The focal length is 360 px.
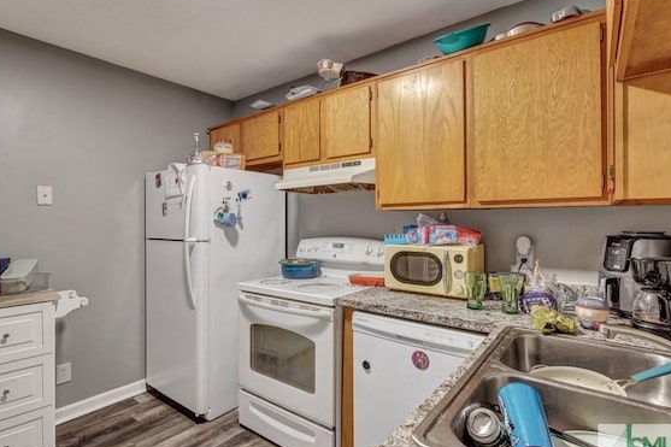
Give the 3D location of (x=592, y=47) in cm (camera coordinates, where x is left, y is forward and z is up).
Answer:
(-97, 134, 66)

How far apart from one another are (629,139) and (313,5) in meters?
1.51

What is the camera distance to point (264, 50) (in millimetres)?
2286

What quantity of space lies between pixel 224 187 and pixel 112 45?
3.58 ft

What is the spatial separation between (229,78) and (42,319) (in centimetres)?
196

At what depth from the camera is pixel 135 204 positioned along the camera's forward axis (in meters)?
2.59

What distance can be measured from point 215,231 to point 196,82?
1.34 metres

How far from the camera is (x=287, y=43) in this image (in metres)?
2.21

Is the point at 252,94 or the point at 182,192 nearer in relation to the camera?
the point at 182,192

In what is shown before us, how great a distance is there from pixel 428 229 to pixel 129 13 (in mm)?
1906

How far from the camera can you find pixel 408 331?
1483 mm

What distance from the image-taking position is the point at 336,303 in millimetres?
1738

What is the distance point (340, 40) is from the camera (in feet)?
7.13

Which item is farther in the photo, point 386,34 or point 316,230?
point 316,230

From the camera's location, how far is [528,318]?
136 cm

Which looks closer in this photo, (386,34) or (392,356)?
(392,356)

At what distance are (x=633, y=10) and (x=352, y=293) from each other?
1.47 metres

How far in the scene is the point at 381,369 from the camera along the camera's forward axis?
1.58 metres

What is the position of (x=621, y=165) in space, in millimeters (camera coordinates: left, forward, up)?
(-1008, 1260, 205)

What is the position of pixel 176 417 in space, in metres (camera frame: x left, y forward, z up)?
(1.00, 2.28, -1.22)

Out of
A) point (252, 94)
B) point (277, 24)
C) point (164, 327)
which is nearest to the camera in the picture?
point (277, 24)

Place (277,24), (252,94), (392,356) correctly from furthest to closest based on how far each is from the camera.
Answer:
(252,94)
(277,24)
(392,356)

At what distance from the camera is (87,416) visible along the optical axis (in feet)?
7.54
